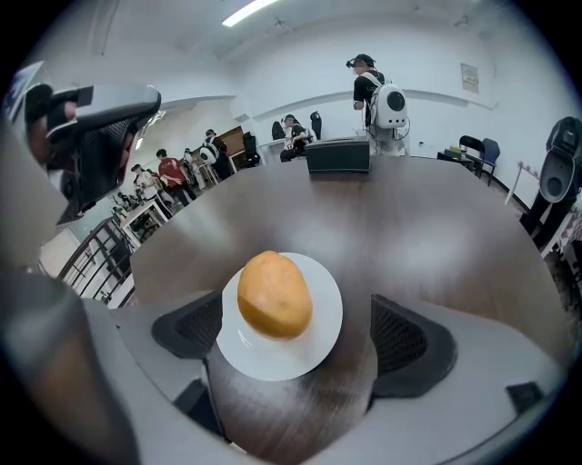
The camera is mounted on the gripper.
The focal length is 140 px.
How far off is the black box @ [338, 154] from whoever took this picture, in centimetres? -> Maybe 40.0 cm.
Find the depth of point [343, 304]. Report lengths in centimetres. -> Point [343, 304] sits about 14.1 cm away.
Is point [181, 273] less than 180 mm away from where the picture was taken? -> nope
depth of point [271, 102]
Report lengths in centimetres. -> It's roughly 284.8 cm from the lens.
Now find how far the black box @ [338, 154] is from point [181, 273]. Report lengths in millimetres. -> I'd say 533 mm.
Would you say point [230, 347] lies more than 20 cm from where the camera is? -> nope
